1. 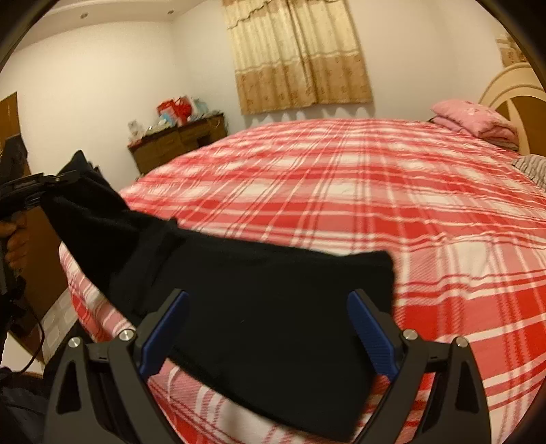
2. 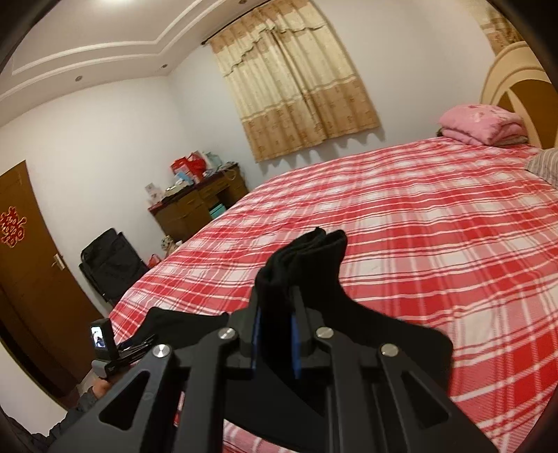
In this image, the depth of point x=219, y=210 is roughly 2511 mm.
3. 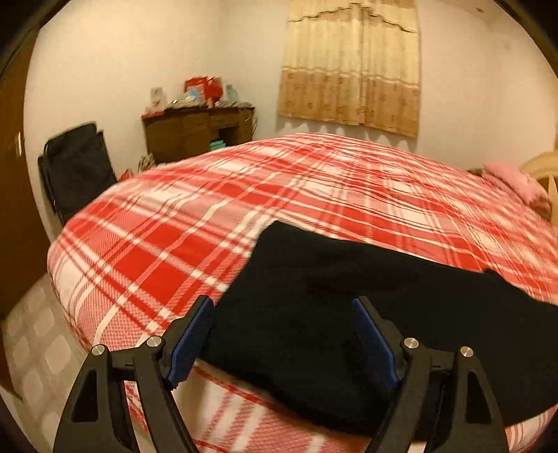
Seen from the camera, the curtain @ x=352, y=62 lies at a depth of 1535 mm.
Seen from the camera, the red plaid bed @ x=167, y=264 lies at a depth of 158 mm.
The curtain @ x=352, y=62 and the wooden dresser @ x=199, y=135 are 1698 mm apart.
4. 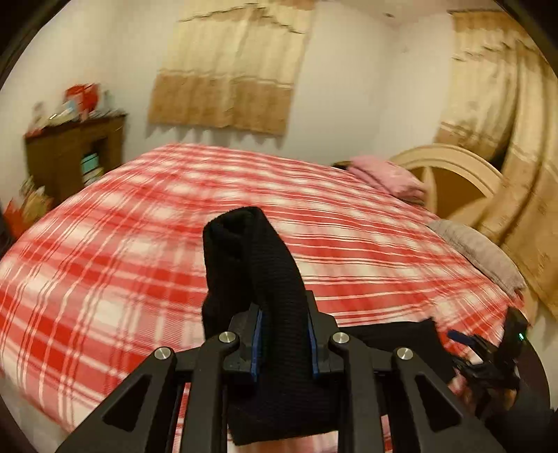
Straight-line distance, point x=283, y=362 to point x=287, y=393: 14 mm.
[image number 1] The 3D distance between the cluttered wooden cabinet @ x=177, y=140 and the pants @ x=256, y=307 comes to 2247 mm.
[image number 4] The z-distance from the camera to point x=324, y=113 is 2083 mm.
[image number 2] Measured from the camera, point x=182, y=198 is 2037 mm away.
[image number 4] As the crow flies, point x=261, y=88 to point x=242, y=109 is 302 mm.
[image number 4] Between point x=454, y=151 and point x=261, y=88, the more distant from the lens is point x=261, y=88.
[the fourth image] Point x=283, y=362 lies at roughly 78 mm from the camera.
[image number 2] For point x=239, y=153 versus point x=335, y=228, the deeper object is point x=239, y=153.
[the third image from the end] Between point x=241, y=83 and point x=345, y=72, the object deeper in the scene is point x=241, y=83.
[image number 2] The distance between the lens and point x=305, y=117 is 2020 mm.
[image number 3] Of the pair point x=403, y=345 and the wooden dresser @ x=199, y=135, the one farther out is the wooden dresser @ x=199, y=135.
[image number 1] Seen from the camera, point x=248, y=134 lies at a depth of 1141 mm.
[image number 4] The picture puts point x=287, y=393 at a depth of 68 mm.
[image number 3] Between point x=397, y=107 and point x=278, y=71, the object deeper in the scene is point x=278, y=71.
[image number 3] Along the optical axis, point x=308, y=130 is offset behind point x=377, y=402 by 2105 mm.
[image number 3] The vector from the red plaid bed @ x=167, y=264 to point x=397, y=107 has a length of 2380 mm.
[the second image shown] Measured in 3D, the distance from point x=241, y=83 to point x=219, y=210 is 1637 mm.
